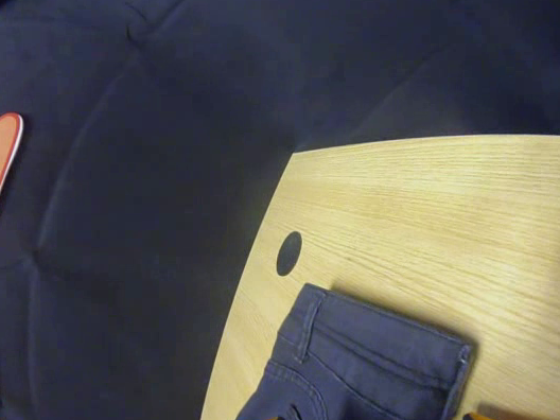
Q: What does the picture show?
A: It shows dark folded jeans on a light wooden table in front of dark fabric.
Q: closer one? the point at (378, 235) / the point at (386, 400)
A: the point at (386, 400)
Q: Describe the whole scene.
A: A light wooden tabletop with a dark oval spot near its edge fills the lower right, and a dark folded pair of jeans lies on it. Dark, creased fabric covers the background. Part of an orange-red object with a rounded end shows at the left edge.
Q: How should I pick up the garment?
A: Grip a thick edge such as the waistband and lift slowly so that the folds stay together.
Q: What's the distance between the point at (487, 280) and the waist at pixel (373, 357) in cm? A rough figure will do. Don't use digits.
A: eight centimetres
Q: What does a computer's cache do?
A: It keeps recently or often used data close at hand so that it can be reached faster.
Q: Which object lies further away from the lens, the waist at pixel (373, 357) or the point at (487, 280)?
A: the waist at pixel (373, 357)
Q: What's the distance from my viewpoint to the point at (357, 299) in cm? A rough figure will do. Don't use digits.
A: twenty-three centimetres
